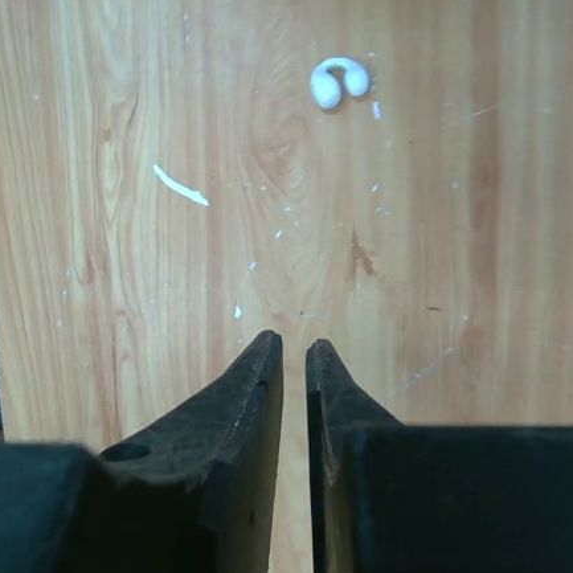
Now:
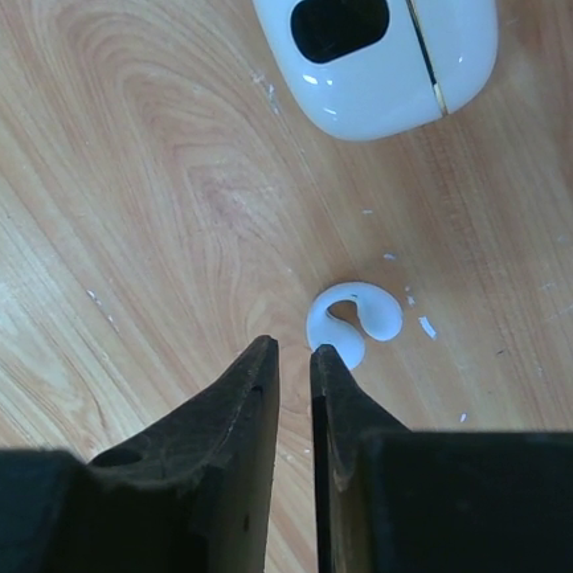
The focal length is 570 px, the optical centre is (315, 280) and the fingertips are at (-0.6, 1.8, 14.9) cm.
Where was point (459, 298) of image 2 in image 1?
[399, 97]
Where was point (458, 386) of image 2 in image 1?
[380, 160]
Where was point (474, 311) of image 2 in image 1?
[404, 108]
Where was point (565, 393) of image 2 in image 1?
[439, 186]
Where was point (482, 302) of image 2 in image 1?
[410, 103]
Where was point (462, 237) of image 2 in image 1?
[413, 54]
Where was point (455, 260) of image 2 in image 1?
[405, 68]
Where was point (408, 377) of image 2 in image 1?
[351, 142]
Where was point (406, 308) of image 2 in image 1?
[370, 87]
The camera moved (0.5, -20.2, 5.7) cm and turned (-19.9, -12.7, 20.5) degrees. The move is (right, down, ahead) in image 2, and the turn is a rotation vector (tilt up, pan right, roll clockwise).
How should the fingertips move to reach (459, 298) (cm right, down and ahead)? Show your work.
Match in image 1: (399, 97)
Lens distortion: small
Without the rotation = (399, 97) rotated by (19.9, 12.7, -20.5) degrees = (434, -226)
Disparity in y = -226 − 298 = -524 px
Pixels from centre = -226 − 280 = -506 px
Depth = (focal length × move down − pixels from centre × move ahead) ÷ disparity = (570 × (-20.2) − (-506) × 5.7) ÷ (-524) = (-11514 − (-2884.2)) ÷ (-524) = -8629.8 ÷ (-524) = 16.5 cm
Right of the camera = (x − centre x) × depth ÷ focal length = (459 − 315) × 16.5 ÷ 570 = 4.2 cm
Down from the camera = (y − centre y) × depth ÷ focal length = (298 − 280) × 16.5 ÷ 570 = 0.5 cm
From the fingertips = (right, down, depth) − fingertips = (4.2, 0.5, 16.5) − (-0.6, 1.8, 14.9) = (4.8, -1.3, 1.6) cm
If I closed now, would that point be between the fingertips? no
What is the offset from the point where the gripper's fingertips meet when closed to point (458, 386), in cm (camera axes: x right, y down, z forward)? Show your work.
Match in image 1: (380, 160)
Lens distortion: small
Without the rotation = (380, 160) rotated by (19.9, 12.7, -20.5) degrees = (436, -127)
Disparity in y = -127 − 386 = -513 px
Pixels from centre = -127 − 280 = -407 px
Depth = (focal length × move down − pixels from centre × move ahead) ÷ disparity = (570 × (-20.2) − (-407) × 5.7) ÷ (-513) = (-11514 − (-2319.9)) ÷ (-513) = -9194.1 ÷ (-513) = 17.9 cm
Right of the camera = (x − centre x) × depth ÷ focal length = (458 − 315) × 17.9 ÷ 570 = 4.5 cm
Down from the camera = (y − centre y) × depth ÷ focal length = (386 − 280) × 17.9 ÷ 570 = 3.3 cm
From the fingertips = (right, down, depth) − fingertips = (4.5, 3.3, 17.9) − (-0.6, 1.8, 14.9) = (5.1, 1.5, 3.0) cm
If I closed now, would that point be between the fingertips? no
